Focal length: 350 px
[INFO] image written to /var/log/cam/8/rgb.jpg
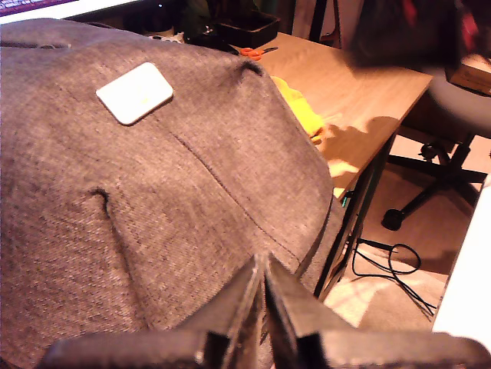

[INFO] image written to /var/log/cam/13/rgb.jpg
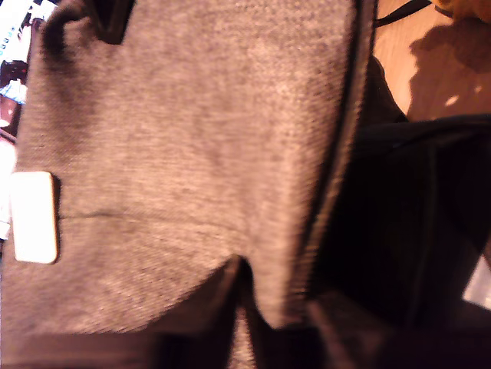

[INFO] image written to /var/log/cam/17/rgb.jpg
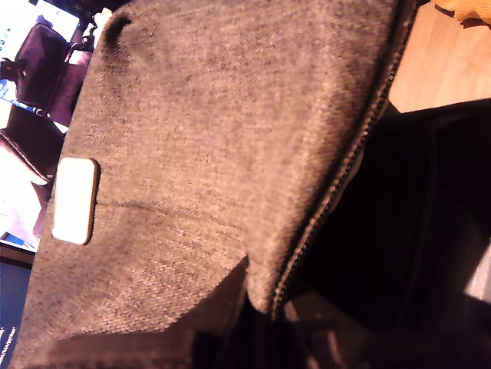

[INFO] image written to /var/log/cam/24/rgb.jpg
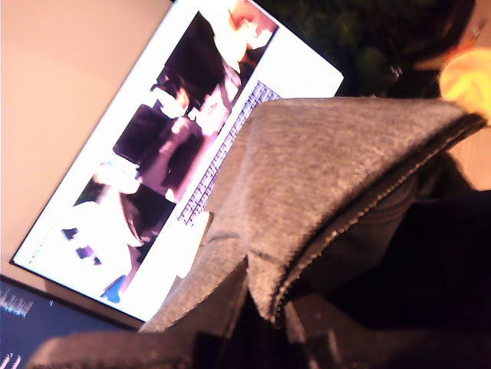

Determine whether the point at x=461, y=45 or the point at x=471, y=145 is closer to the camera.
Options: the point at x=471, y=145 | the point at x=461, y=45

the point at x=471, y=145

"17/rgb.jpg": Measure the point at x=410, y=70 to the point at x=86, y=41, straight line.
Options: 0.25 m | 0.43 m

0.43 m

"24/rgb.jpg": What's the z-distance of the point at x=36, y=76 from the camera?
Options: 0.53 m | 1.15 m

0.53 m

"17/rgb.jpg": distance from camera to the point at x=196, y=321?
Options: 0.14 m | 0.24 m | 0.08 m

0.08 m

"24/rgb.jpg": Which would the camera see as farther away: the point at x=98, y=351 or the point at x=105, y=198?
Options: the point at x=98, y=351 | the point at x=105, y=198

the point at x=105, y=198

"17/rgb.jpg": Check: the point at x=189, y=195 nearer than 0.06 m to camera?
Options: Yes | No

No

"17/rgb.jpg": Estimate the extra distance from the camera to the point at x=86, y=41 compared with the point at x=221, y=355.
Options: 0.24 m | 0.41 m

0.41 m

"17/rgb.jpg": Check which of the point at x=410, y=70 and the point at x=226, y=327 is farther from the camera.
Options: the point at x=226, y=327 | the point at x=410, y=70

the point at x=410, y=70

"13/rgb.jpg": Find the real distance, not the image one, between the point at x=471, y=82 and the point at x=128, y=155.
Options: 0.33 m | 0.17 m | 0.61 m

0.33 m

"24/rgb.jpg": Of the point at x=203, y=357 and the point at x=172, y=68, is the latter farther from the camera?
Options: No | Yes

Yes

